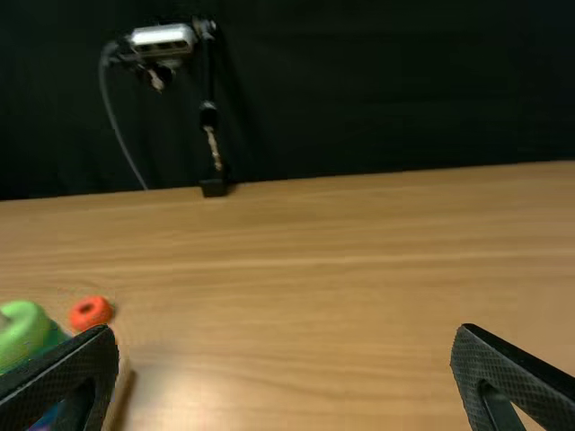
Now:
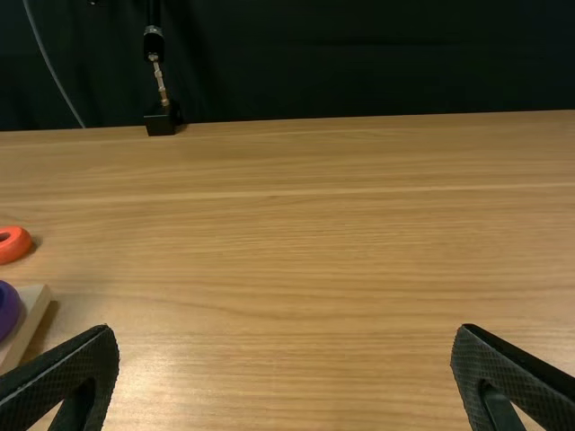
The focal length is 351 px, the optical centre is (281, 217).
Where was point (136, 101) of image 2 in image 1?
[190, 161]
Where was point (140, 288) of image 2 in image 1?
[207, 361]
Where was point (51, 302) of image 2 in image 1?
[131, 373]
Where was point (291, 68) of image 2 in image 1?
[333, 127]
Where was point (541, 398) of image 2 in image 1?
on the gripper
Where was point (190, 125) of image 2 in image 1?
[239, 185]
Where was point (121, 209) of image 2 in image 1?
[185, 277]
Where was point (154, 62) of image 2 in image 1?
[209, 132]
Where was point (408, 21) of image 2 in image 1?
[446, 79]
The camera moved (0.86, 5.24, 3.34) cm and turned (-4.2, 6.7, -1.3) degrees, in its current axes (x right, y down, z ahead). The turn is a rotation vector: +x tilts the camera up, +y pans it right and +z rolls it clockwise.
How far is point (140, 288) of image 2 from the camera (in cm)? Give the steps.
Match in image 1: (207, 361)
Lens distortion: small
Without the rotation = (207, 361) rotated by (4.2, -6.7, 1.3) degrees = (162, 334)
Parallax in y = 334 - 288 = 46 px
Pixels from centre = 334 - 217 = 117 px
Depth = (focal length × move down - pixels from centre × move ahead) / parallax = (351 × 5.24 - 117 × 3.34) / 46 = (1839.24 - 390.78) / 46 = 1448.46 / 46 = 31.5 cm
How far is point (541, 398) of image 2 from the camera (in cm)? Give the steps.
Match in image 1: it moves with the camera, so can't triangulate
Depth ≈ 6.2 cm
